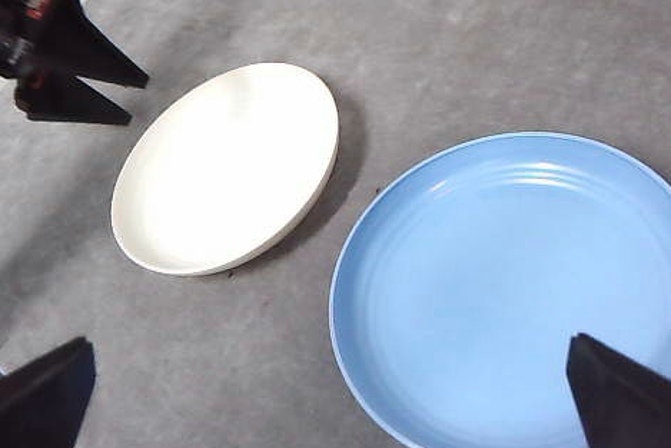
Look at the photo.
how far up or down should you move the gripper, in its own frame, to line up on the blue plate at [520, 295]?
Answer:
The TCP, moving up or down in the gripper's frame to center on the blue plate at [520, 295], needs to go 10.6 cm down.
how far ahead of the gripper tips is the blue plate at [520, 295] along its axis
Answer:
Roughly 21.0 cm ahead of the tips.
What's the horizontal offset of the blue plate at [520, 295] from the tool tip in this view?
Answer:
Roughly 10.4 cm to the right.
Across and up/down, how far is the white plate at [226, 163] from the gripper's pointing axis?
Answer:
It's 8.5 cm to the left and 9.1 cm down.
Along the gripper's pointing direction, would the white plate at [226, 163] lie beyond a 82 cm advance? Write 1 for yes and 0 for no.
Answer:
0
